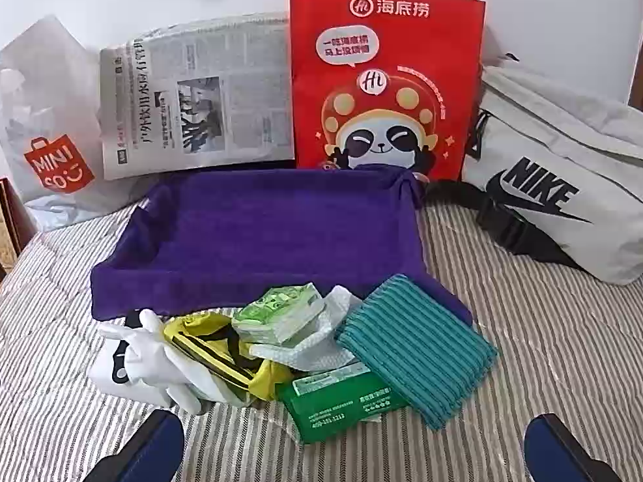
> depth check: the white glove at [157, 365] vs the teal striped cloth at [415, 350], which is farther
The teal striped cloth
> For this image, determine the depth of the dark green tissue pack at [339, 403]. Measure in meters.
0.308 meters
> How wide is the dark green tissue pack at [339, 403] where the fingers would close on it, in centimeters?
4.9 centimeters
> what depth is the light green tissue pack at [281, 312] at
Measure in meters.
0.299 meters
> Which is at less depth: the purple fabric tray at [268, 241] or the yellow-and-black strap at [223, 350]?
The yellow-and-black strap
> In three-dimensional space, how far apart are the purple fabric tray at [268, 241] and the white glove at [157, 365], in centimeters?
22.6 centimeters
